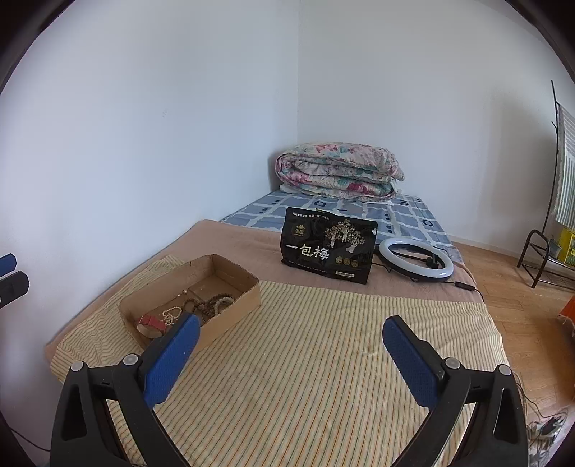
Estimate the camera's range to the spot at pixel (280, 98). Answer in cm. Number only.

120.1

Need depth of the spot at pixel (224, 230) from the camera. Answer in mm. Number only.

765

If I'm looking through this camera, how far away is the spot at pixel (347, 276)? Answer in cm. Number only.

51.9

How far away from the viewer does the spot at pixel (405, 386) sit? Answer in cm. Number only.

26.6

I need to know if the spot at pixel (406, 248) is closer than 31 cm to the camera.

No.

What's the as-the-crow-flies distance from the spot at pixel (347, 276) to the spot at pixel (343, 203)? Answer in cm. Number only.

72.9

